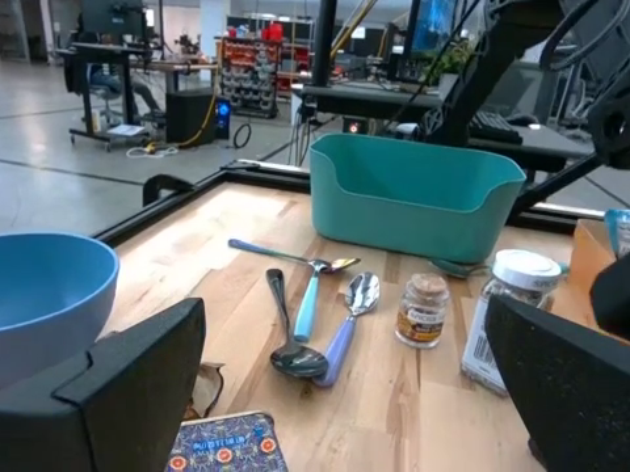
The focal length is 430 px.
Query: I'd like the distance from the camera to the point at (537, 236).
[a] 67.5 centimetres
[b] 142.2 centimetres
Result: [a]
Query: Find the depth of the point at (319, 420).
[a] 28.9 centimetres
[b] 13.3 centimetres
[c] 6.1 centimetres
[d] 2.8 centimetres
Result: [a]
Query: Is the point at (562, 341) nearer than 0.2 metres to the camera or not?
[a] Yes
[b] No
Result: [a]
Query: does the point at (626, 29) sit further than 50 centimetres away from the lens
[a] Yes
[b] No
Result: [b]
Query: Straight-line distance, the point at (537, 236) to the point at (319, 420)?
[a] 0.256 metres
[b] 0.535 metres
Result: [b]
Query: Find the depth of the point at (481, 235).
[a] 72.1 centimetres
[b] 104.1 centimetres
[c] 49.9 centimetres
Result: [c]
